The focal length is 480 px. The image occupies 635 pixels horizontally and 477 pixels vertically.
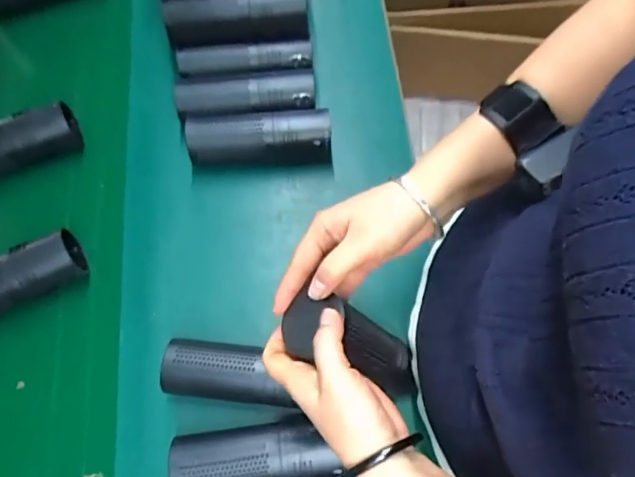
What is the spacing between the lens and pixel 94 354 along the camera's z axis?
0.52m

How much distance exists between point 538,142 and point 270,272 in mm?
310

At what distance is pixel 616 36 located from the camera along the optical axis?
12.32 inches

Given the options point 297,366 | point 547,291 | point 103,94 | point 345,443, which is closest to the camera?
point 547,291

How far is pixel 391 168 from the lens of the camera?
56.0 cm

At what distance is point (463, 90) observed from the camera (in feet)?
4.24

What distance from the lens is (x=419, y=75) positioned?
48.60 inches

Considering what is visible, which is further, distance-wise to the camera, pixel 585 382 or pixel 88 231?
pixel 88 231

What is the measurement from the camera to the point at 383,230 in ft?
1.12

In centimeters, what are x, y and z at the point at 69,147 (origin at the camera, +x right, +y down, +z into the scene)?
(-29.7, -10.9, 58.6)

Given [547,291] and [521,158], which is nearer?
[547,291]

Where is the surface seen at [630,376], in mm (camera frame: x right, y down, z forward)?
(101, 44, 154)

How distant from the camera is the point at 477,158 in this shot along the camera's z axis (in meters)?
0.34

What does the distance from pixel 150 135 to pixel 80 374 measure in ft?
0.94

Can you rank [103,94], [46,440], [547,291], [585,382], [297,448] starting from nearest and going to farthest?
[585,382], [547,291], [297,448], [46,440], [103,94]

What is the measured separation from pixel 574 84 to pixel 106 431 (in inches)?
20.36

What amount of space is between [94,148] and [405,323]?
440 millimetres

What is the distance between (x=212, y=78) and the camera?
1.914 feet

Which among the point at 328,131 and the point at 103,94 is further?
the point at 103,94

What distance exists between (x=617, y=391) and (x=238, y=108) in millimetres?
503

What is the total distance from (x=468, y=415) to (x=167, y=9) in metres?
0.53

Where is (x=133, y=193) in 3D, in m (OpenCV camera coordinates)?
(-0.222, -0.054, 0.588)

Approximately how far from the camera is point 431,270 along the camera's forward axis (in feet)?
1.46
